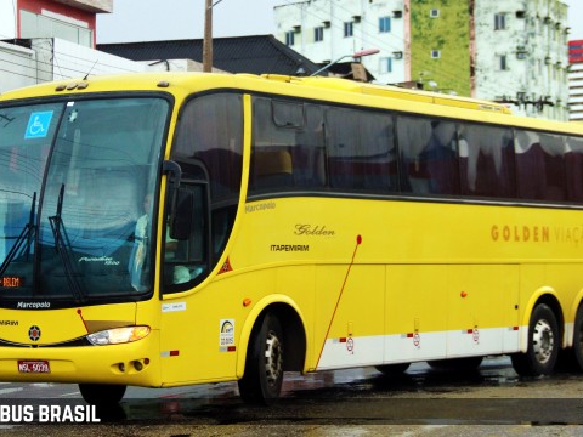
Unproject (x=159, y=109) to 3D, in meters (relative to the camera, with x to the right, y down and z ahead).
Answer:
(-1.24, -1.02, 13.54)

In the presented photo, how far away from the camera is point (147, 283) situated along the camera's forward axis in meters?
13.0

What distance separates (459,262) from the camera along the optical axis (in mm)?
18387

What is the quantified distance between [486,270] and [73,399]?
5.77 meters

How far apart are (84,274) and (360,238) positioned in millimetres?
4247

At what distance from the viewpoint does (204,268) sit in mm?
13743

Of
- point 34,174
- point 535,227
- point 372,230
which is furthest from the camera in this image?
point 535,227

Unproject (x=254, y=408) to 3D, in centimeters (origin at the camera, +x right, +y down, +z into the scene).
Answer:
(-37, 191, 1444)

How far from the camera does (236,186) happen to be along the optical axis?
14279 millimetres

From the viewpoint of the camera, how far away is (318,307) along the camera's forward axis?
15.6 metres

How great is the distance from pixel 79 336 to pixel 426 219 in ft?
19.8

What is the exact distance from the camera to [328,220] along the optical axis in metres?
15.8

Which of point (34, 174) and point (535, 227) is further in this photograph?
point (535, 227)

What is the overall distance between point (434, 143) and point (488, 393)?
10.6 feet

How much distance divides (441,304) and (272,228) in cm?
378

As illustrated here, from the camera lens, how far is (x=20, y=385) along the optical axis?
784 inches

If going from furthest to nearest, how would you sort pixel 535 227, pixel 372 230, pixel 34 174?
pixel 535 227, pixel 372 230, pixel 34 174

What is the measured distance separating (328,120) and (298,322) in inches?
92.6

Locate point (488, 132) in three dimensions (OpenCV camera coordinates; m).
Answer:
(2.65, -1.15, 19.29)

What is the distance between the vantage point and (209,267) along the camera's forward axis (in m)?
13.8

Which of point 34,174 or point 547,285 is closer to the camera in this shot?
point 34,174

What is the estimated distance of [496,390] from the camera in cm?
1757

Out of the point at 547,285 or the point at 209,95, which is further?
the point at 547,285
